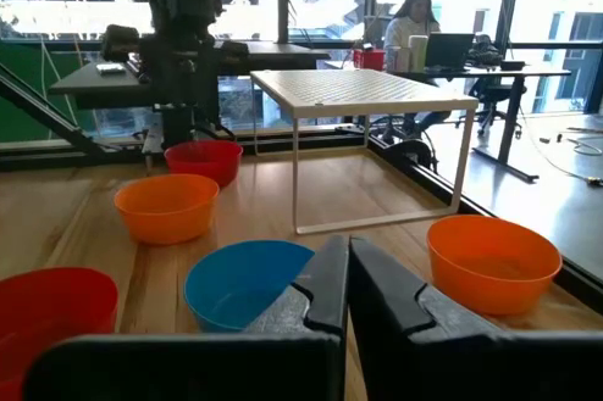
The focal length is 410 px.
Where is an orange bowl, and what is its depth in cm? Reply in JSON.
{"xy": [496, 262], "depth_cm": 41.7}
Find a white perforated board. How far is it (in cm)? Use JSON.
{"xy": [300, 98], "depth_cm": 46.2}
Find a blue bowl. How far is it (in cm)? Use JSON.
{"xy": [241, 277], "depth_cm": 37.3}
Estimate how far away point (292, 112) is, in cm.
42.5
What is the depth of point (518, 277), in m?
0.394
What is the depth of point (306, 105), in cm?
42.6
